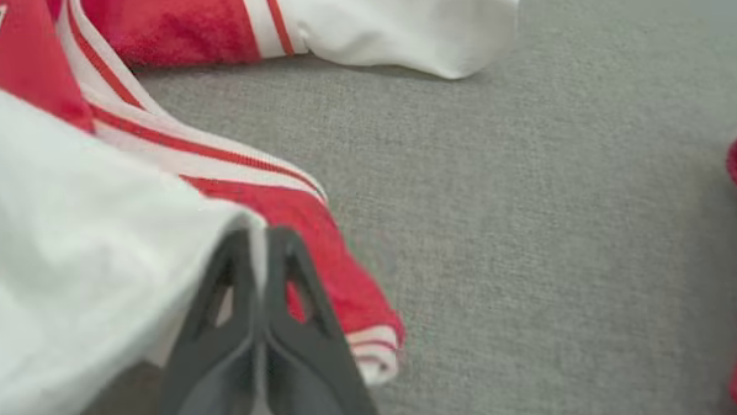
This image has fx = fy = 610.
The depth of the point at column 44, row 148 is 10 cm.
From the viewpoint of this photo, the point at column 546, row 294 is 20 cm away.
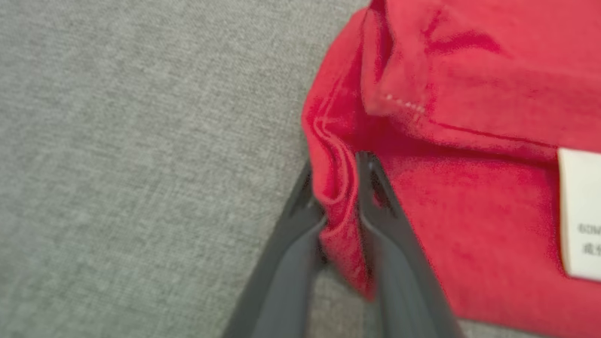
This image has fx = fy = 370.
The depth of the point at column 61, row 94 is 10 cm.
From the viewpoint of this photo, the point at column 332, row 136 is 10 cm away.
